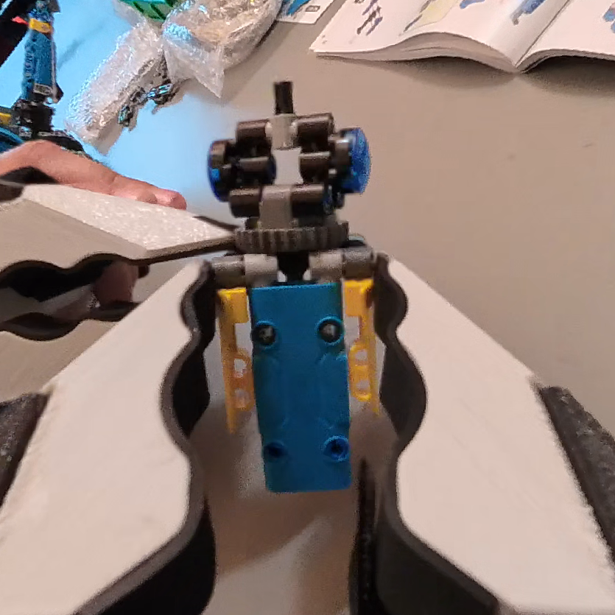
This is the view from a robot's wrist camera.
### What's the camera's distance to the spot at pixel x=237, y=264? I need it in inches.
Around 5.6 in.

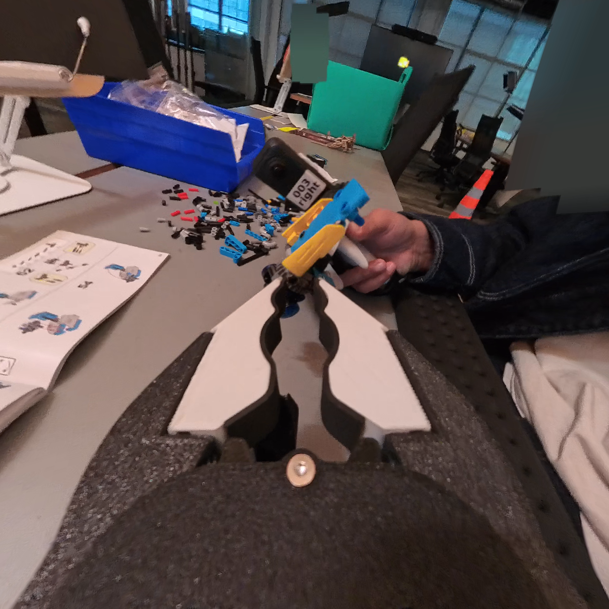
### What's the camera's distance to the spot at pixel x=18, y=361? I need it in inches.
Around 7.0 in.

